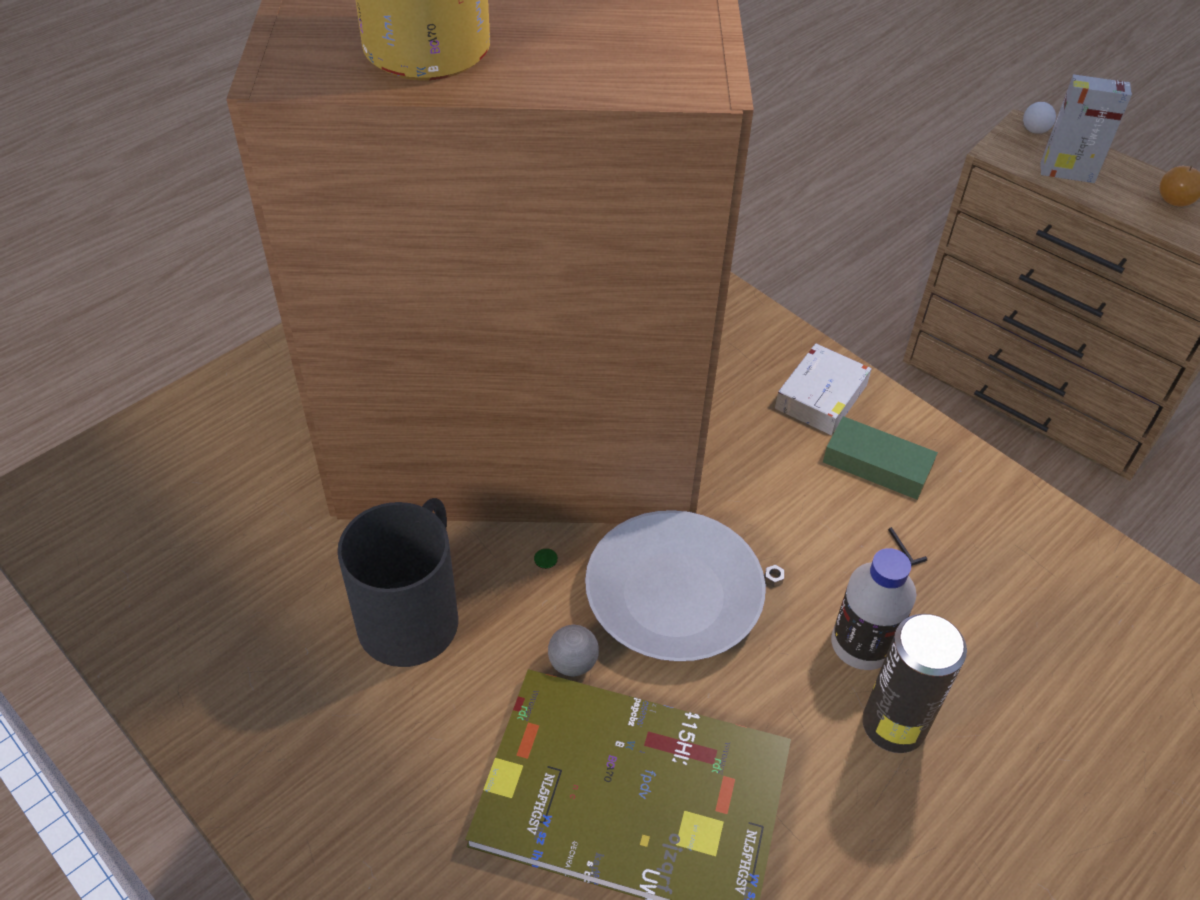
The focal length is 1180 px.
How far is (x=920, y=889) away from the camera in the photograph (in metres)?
0.891

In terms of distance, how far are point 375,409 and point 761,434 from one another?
1.315ft

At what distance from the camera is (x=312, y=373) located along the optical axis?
95.2cm

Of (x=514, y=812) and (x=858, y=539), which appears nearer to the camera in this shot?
(x=514, y=812)

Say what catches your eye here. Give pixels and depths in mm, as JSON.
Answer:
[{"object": "plate", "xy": [675, 585], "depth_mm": 1058}, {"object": "bottle", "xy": [873, 609], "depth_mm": 948}]

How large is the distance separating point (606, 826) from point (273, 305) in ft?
6.495

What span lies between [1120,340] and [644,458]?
1483 millimetres

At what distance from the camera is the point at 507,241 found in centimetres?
84.8

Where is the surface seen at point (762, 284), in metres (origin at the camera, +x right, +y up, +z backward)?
(0.374, 0.381, -2.720)

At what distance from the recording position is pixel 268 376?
121.7cm

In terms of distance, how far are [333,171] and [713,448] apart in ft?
1.659

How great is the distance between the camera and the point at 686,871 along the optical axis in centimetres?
88.0

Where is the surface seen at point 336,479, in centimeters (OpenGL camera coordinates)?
(-23.6, -2.6, -105.6)

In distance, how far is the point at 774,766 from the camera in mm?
936

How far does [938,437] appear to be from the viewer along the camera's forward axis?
118.5 cm

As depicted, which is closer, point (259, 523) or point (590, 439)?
point (590, 439)

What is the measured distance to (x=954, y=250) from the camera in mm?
2291

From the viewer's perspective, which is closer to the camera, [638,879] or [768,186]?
[638,879]
